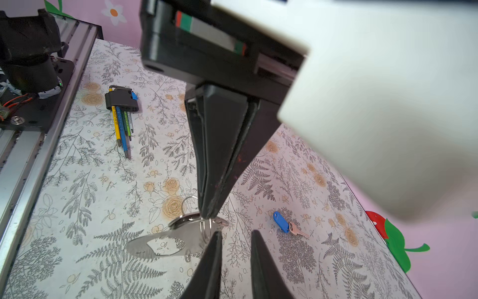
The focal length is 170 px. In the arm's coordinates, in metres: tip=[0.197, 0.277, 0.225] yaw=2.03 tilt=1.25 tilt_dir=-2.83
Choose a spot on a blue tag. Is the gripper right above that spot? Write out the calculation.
Blue tag: at (280, 221)
Where the gripper would land: (173, 285)
Error right in the picture ≈ 0.194 m
Error up in the picture ≈ 0.104 m
Picture right, in the arm's axes = (cos(yaw), sin(yaw)) = (cos(2.03), sin(2.03)) = (-0.443, 0.896)
Picture up, in the arm's axes = (-sin(yaw), cos(yaw)) = (-0.896, -0.443)
Move = error right · picture right + error up · picture up = 0.194 · (-0.443, 0.896) + 0.104 · (-0.896, -0.443) = (-0.179, 0.128) m
Goal = tip + move = (0.197, 0.277) + (-0.179, 0.128) = (0.018, 0.405) m
Distance to move = √((-0.179)² + 0.128²) = 0.220 m
Lined up (within 0.02 m)? 0.220 ≥ 0.02, so no
